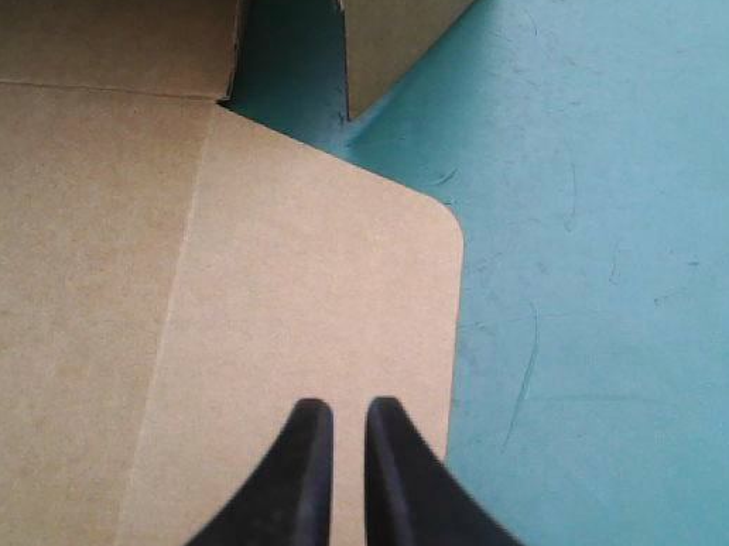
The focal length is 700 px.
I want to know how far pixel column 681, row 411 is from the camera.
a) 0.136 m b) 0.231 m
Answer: b) 0.231 m
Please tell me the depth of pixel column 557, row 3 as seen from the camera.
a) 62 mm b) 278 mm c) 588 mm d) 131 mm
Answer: b) 278 mm
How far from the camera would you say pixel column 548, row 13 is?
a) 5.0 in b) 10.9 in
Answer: b) 10.9 in
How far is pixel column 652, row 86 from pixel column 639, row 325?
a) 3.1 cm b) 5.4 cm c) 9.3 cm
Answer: c) 9.3 cm
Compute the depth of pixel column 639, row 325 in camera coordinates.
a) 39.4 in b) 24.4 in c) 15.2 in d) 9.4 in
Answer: d) 9.4 in
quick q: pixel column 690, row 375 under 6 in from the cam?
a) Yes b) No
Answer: b) No
